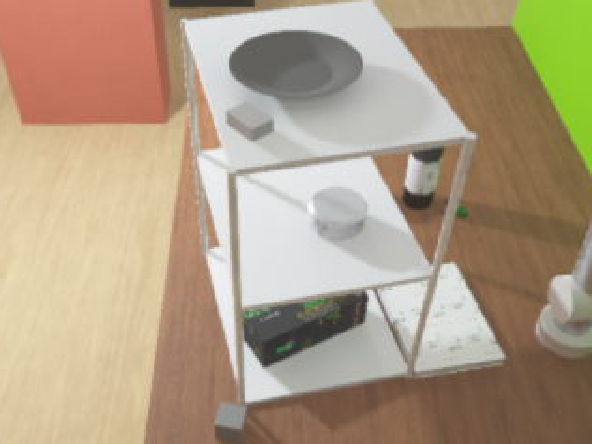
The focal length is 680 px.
From where this photo was taken, how far away is the block located at 250,120? About 0.78 m.
What's the camera depth reading for the plate located at 295,64? About 0.90 m.
Which has the lower depth value, the spot at pixel 411,205 or the box located at 300,325? The box located at 300,325.
Which is closer to the camera if you compare the can located at 338,212 and the spot at pixel 390,163? The can located at 338,212.
Which is closest to the camera between the spot at pixel 158,36 and the spot at pixel 456,270? The spot at pixel 456,270.
What's the distance to the spot at pixel 49,29 from the camera position? About 2.47 m.
How far off is the spot at pixel 426,205 from whoever took this picture? About 1.40 m.
Find the distance between the spot at pixel 313,180 and the camera. About 1.09 m.
